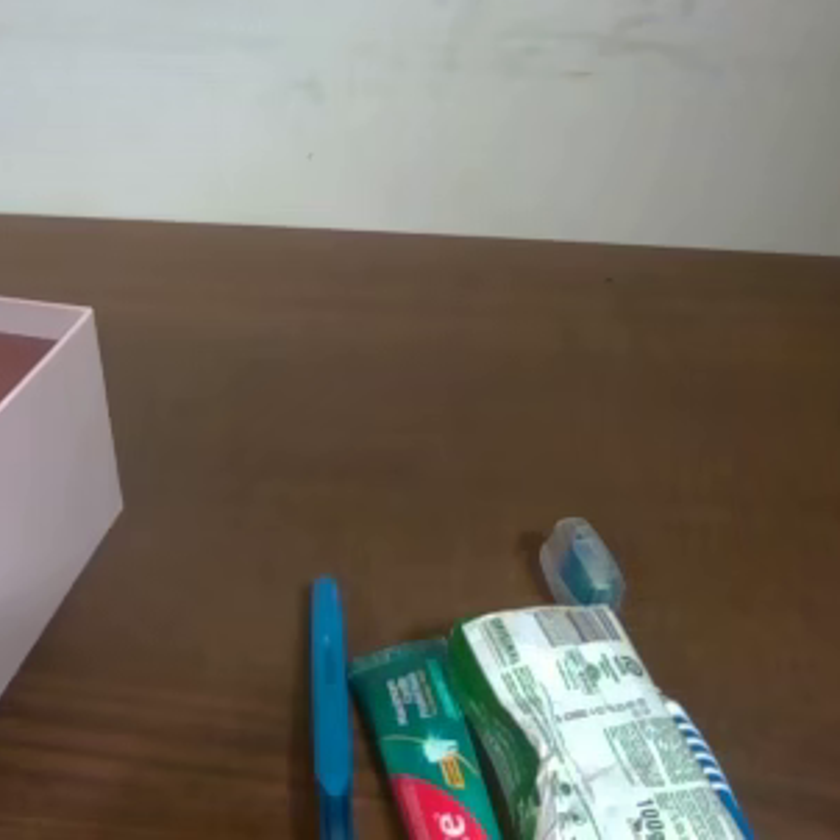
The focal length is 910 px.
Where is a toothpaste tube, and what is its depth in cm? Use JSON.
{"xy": [410, 710], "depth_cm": 27.2}
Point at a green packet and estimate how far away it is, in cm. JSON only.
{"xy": [602, 757], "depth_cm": 23.9}
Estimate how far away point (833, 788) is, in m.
0.267
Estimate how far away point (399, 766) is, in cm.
25.5
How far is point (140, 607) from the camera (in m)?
0.323
